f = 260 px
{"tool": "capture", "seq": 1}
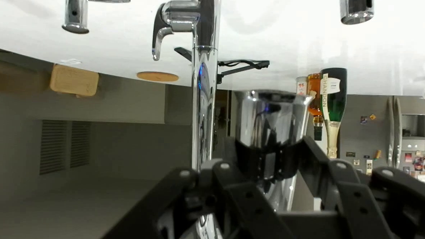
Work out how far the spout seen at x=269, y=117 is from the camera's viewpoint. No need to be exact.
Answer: 6in
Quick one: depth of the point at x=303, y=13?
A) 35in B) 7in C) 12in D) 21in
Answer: D
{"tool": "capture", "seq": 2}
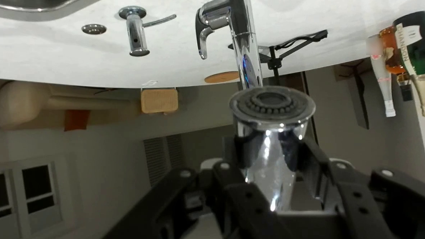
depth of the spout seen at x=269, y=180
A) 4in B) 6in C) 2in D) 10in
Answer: B
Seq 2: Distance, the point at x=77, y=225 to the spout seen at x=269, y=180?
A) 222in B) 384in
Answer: A
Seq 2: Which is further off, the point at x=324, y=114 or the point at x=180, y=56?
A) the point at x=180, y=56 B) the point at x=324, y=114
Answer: B
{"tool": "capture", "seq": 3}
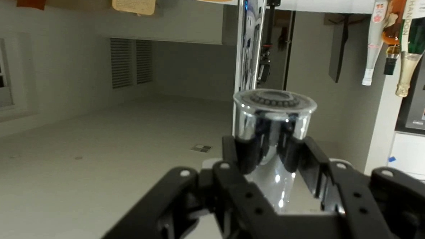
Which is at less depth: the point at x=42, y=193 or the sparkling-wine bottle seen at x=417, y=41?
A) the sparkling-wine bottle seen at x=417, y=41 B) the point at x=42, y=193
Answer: A
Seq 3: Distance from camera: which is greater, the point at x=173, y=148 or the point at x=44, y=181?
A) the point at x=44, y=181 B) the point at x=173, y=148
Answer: B
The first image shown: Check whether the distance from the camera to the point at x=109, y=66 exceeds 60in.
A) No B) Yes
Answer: A
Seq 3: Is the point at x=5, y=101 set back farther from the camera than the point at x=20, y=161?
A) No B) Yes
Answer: B
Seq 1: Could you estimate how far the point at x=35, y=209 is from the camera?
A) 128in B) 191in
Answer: B
